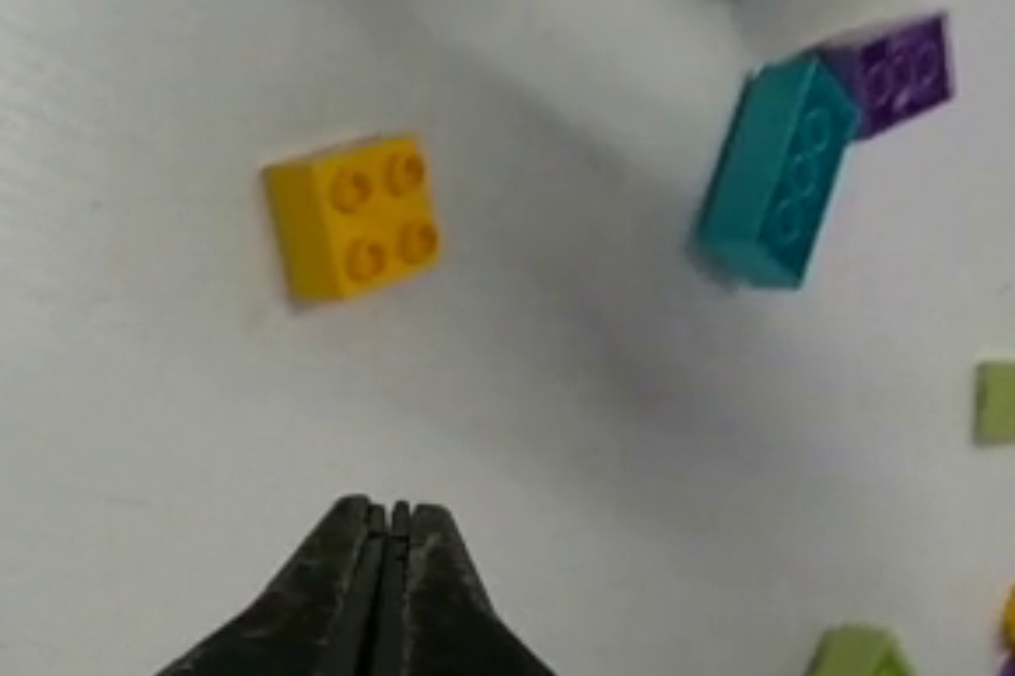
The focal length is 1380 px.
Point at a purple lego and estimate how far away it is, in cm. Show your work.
Location: (897, 75)
Edge pixels: (878, 34), (911, 118)
Size in the image = √((911 - 878)² + (118 - 34)²) = 90 px
True size ≈ 3.2 cm
Depth = focal length · true size / size in the image = 1380 · 3.2 / 90 = 49.1 cm
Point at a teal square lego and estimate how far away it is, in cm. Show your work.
Location: (796, 120)
Edge pixels: (739, 281), (818, 64)
Size in the image = √((818 - 739)² + (281 - 64)²) = 231 px
True size ≈ 7.2 cm
Depth = focal length · true size / size in the image = 1380 · 7.2 / 231 = 43.0 cm
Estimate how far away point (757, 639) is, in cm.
46.2
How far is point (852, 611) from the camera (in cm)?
50.3
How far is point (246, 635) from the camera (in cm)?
10.2
